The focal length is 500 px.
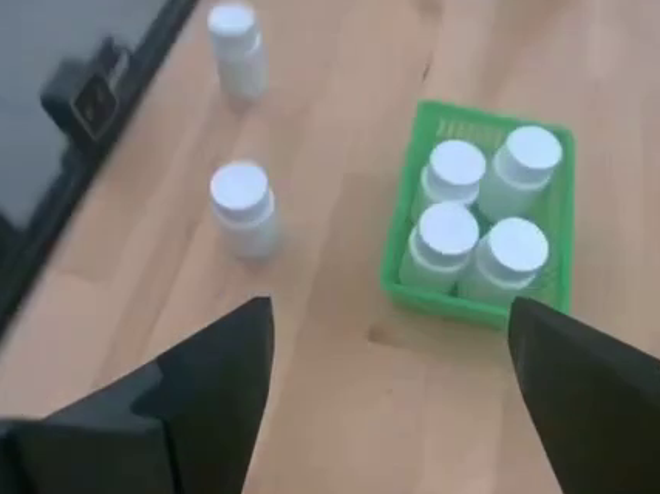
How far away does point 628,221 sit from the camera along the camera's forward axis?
1.261ft

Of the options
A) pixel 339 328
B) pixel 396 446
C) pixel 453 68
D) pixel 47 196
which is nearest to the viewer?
pixel 396 446

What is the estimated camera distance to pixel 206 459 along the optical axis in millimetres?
70

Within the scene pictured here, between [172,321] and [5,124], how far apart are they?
1485 millimetres

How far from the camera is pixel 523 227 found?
300 mm

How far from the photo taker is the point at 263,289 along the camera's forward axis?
359 mm

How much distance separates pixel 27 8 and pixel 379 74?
5.864 feet

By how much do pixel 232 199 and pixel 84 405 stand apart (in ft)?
0.824

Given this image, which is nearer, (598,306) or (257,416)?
(257,416)

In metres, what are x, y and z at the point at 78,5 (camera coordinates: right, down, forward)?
(-0.860, -0.826, 1.721)

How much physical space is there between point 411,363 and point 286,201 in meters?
0.154

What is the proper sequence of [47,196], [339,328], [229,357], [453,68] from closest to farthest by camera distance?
[229,357] → [339,328] → [47,196] → [453,68]

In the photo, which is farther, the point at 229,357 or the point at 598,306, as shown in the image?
the point at 598,306

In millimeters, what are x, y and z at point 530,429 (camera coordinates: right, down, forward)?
(128, 117, 316)

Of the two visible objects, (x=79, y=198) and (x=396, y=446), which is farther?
(x=79, y=198)

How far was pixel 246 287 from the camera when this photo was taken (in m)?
0.359

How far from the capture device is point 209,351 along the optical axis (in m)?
0.078

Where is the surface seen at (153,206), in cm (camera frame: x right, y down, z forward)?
(-13.5, -3.2, 39.0)

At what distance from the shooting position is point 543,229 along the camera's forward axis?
347 millimetres

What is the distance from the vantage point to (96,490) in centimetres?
4.5

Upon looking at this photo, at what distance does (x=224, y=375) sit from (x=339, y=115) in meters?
0.379

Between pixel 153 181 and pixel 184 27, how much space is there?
0.176 m

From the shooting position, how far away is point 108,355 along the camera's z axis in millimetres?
337
